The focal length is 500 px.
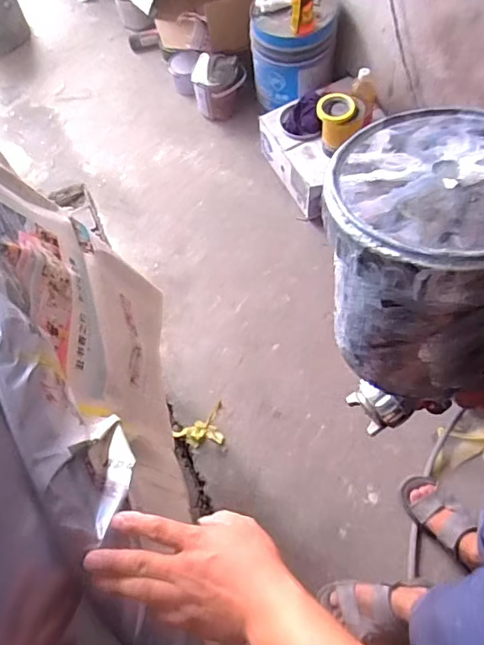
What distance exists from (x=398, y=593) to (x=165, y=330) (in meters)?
0.83

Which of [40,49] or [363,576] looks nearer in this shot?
[363,576]

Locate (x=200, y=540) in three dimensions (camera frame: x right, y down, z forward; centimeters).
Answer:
(-3.5, 18.0, 42.5)

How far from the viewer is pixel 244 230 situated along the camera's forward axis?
154.1 centimetres

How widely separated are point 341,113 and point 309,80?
32.3cm

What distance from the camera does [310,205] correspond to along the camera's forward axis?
1507 millimetres

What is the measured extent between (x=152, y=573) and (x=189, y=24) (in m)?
1.68

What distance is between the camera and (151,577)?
0.43 meters

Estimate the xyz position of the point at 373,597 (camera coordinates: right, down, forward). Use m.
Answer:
(0.270, 0.562, 1.069)

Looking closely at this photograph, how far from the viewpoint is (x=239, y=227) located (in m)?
1.55

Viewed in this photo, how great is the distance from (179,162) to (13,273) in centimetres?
127.5

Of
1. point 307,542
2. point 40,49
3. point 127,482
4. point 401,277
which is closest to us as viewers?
point 401,277

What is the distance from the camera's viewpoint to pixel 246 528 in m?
0.44

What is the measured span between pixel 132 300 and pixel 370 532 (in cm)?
76.9

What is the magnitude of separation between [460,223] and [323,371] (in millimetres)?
1203

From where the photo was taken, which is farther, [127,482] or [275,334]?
[275,334]

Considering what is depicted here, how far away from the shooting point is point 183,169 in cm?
169.9

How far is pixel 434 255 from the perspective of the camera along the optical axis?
17.4 cm

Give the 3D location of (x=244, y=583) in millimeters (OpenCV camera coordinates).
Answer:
(2, 200, 397)

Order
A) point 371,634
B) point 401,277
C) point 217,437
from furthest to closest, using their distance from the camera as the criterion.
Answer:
point 217,437
point 371,634
point 401,277

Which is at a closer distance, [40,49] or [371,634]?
[371,634]

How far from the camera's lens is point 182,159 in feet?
5.66

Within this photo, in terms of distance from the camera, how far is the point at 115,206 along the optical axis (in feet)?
5.34
